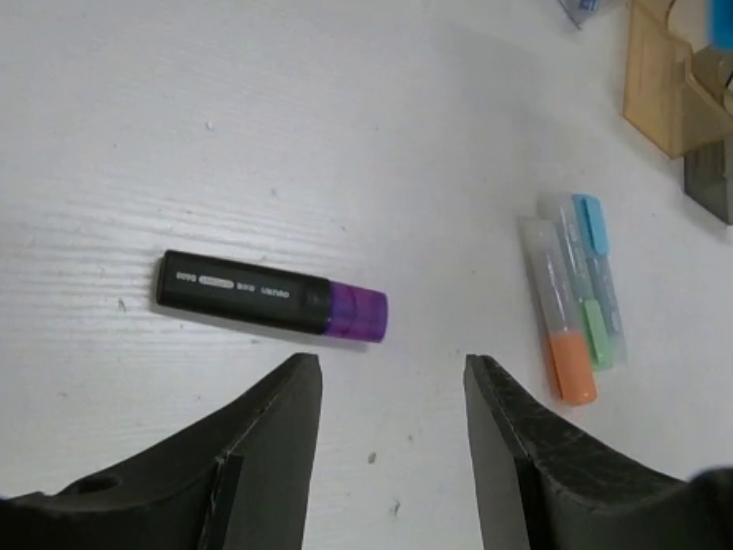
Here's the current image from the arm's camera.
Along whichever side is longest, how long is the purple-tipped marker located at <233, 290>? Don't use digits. Eleven centimetres
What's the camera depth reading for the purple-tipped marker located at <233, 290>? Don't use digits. Twenty-six centimetres
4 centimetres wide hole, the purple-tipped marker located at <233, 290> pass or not Yes
